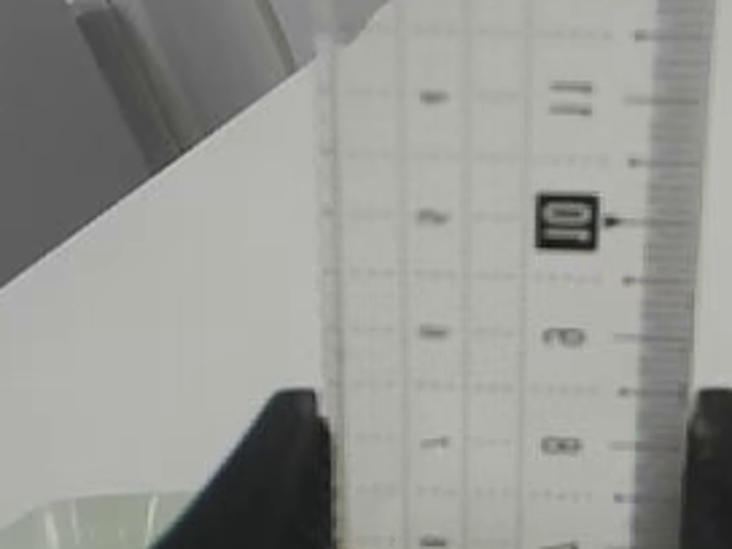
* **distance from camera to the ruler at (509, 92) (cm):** 9.7
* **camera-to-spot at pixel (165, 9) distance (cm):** 141.0
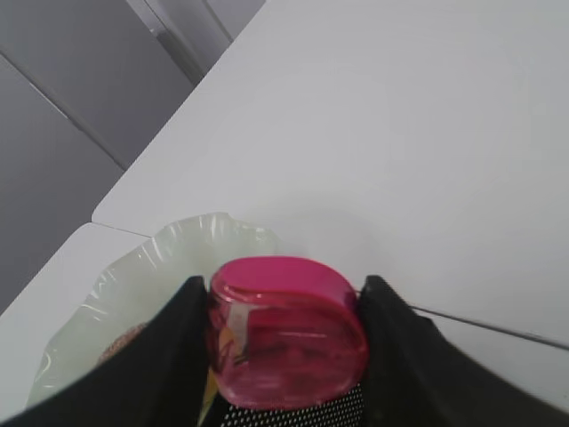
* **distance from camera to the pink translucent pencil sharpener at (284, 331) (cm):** 10.3
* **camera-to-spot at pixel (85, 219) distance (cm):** 108.1
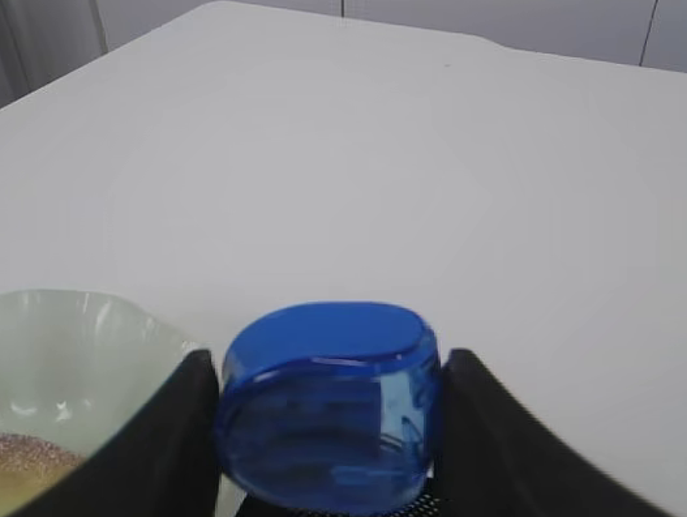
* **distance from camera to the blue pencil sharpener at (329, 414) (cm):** 10.6
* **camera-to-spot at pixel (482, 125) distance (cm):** 62.2
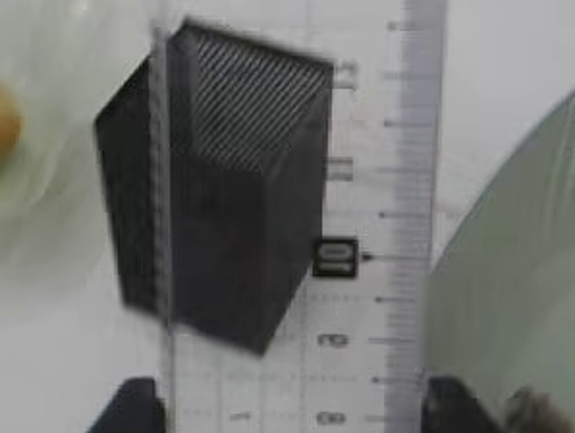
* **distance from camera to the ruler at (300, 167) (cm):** 10.0
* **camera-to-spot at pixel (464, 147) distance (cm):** 49.8
